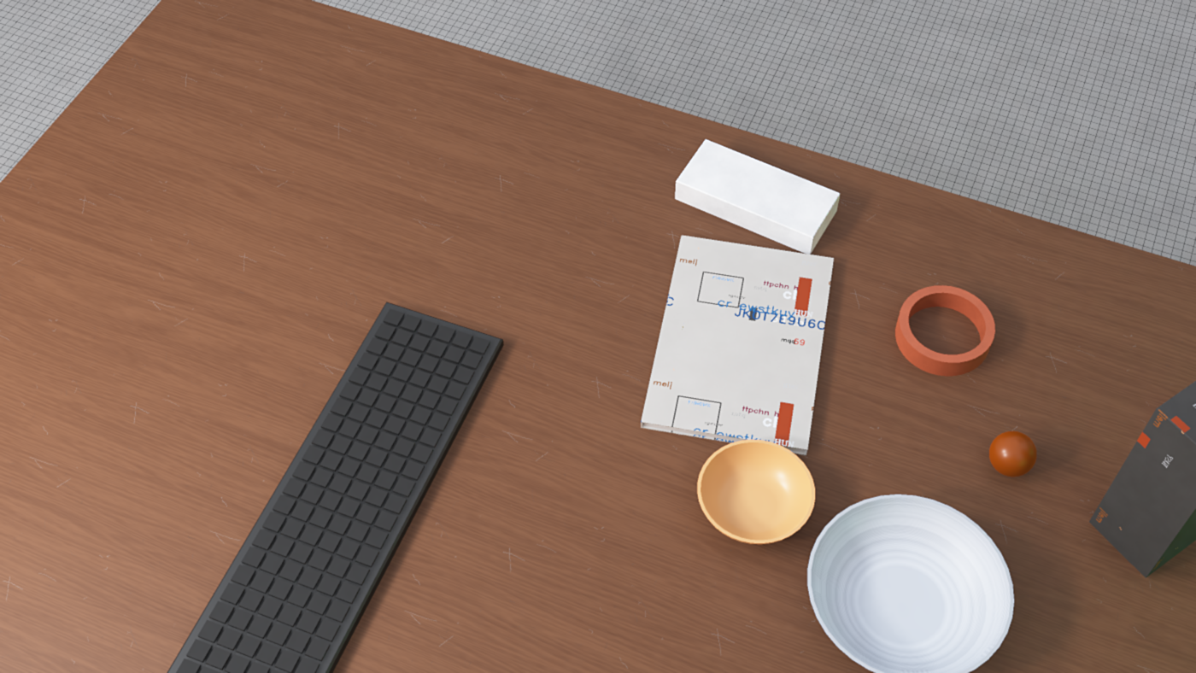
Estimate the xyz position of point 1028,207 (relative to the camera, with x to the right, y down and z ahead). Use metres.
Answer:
(0.759, -0.227, 2.481)

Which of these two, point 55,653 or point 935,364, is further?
point 935,364

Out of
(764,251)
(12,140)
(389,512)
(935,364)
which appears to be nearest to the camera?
(389,512)

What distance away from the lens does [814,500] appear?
4.187 feet

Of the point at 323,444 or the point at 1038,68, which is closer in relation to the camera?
the point at 323,444

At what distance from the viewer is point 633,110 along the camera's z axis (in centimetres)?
160.0

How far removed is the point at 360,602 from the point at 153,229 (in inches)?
20.21

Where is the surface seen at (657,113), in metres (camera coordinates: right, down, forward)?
(0.067, -0.254, 1.598)

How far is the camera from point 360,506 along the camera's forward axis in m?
1.298

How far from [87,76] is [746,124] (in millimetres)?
1259

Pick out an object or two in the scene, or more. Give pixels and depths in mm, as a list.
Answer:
- ball [1012, 453]: 1293 mm
- box [757, 196]: 1485 mm

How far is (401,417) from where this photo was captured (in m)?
1.351

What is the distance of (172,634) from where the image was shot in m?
1.243

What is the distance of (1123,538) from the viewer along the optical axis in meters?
1.261

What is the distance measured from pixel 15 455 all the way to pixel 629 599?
0.606m

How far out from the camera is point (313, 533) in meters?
1.279

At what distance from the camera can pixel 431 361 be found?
138.5 cm

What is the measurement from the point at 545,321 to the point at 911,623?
1.535ft
